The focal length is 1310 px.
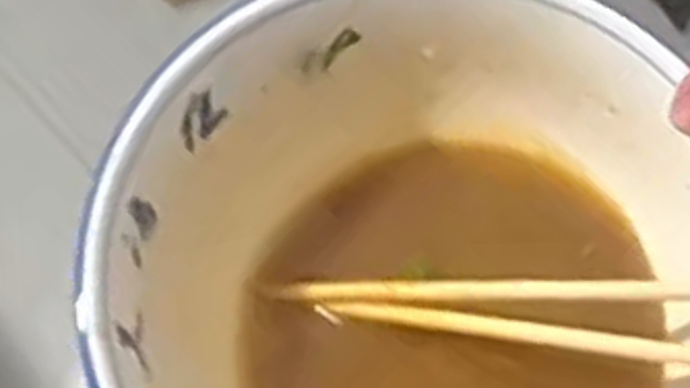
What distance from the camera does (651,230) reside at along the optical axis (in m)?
0.451

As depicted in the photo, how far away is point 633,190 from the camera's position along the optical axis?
0.449m

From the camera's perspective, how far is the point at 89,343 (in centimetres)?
37.1

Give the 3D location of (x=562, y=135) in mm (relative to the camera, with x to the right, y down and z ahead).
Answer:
(76, -20, 455)

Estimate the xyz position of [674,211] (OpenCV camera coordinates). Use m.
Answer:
(0.112, 0.006, 0.442)

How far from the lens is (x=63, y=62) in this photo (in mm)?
1442

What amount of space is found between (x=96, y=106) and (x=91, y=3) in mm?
113

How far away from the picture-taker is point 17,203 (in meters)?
1.431

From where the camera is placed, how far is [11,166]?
1.434 metres

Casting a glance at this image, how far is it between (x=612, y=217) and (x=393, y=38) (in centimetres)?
9.7

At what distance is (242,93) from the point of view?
43.6cm

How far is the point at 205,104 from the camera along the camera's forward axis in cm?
42.0

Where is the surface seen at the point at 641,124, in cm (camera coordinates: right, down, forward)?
(9.8, -2.3, 43.4)

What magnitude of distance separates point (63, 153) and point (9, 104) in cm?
7.8

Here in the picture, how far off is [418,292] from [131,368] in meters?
0.101

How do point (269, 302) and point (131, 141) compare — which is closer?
point (131, 141)

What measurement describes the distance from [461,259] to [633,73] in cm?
8.6

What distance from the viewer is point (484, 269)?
1.482 feet
